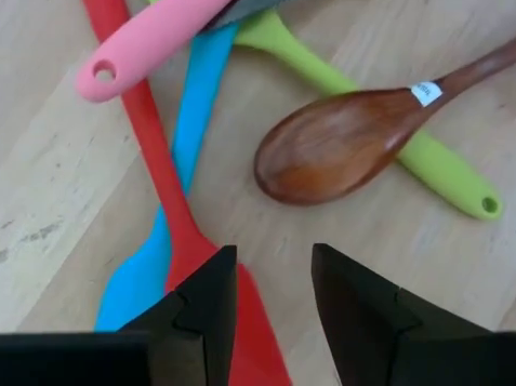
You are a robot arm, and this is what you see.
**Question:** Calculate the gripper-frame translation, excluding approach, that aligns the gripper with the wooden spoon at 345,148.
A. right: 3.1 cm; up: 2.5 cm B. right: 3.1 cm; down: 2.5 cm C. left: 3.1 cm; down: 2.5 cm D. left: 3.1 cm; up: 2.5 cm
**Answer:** A. right: 3.1 cm; up: 2.5 cm

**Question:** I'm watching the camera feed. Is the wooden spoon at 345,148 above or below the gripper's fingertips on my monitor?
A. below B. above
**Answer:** B. above

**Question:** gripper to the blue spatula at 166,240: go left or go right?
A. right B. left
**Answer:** B. left

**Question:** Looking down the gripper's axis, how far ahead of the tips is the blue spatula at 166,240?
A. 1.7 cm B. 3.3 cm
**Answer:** B. 3.3 cm

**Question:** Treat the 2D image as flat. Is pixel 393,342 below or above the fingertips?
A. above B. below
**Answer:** B. below

